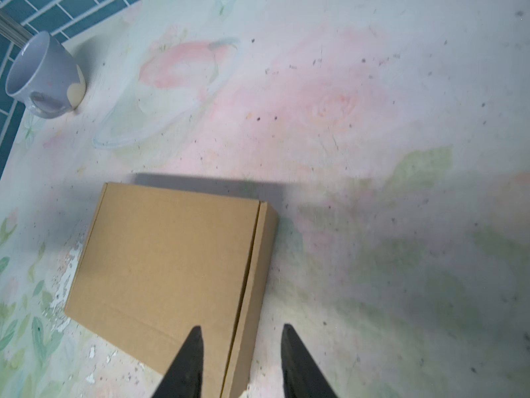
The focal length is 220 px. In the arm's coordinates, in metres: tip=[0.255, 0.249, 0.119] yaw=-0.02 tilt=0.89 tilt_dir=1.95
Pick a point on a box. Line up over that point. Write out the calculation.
Box: pixel (172, 270)
Going straight down, the gripper lands at: (292, 313)
Error right in the picture: about -0.093 m
Error up in the picture: about 0.033 m
Picture right, in the arm's axes = (cos(yaw), sin(yaw)) = (cos(-0.02), sin(-0.02)) = (1.000, -0.020)
Picture up, in the arm's axes = (-sin(yaw), cos(yaw)) = (0.020, 1.000)
Move = error right * picture right + error up * picture up = -0.093 * (1.000, -0.020) + 0.033 * (0.020, 1.000) = (-0.092, 0.035) m
Target = tip + move = (0.255, 0.249) + (-0.092, 0.035) = (0.163, 0.284) m
Distance to move = sqrt((-0.092)^2 + 0.035^2) = 0.098 m
Lined up before the move (within 0.02 m)? 0.098 >= 0.02, so no
